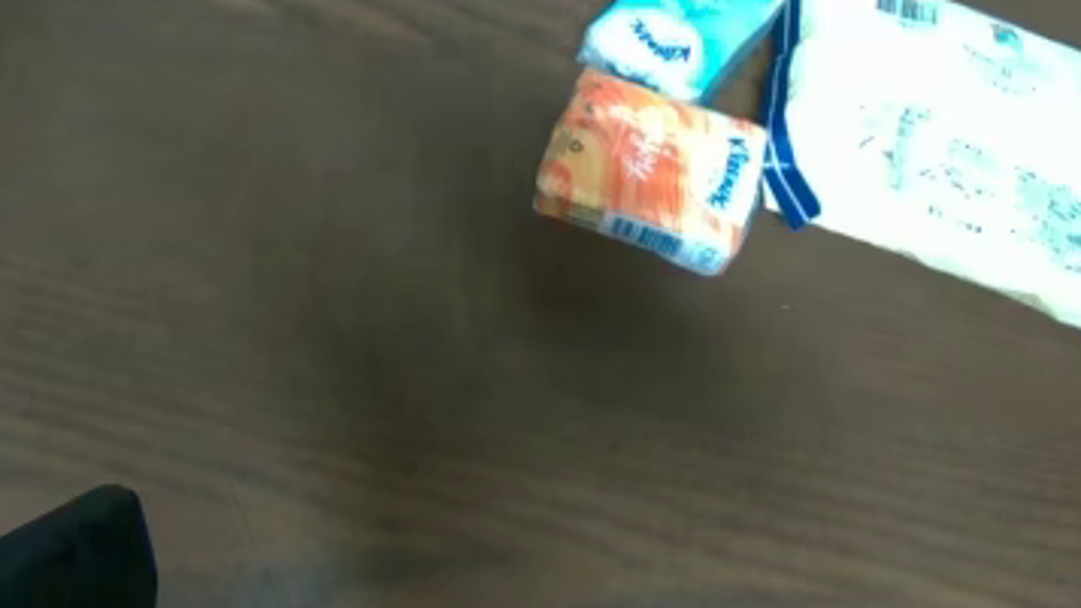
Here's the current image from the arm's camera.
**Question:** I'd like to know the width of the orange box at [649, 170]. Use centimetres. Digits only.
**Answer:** 7.4

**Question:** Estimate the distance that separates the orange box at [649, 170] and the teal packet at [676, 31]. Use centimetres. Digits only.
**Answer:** 6.0

